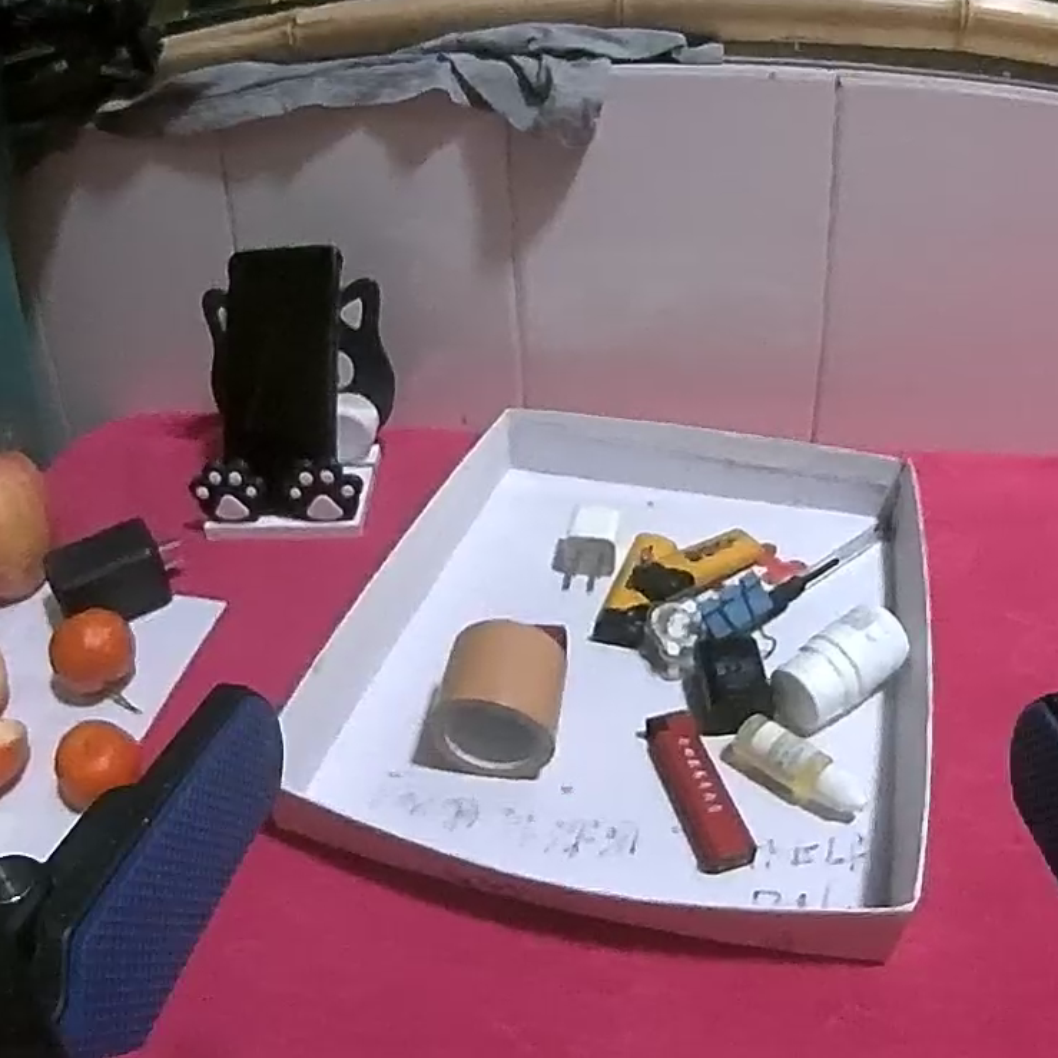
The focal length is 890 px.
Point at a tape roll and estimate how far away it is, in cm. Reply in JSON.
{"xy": [500, 699], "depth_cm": 33.5}
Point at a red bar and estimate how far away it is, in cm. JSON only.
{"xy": [700, 789], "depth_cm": 33.9}
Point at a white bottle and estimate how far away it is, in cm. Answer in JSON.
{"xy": [842, 663], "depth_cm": 37.3}
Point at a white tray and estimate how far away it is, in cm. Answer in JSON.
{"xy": [906, 612], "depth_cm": 42.4}
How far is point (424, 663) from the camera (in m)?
0.415
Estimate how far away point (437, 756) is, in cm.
36.4
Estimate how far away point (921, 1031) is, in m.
0.252
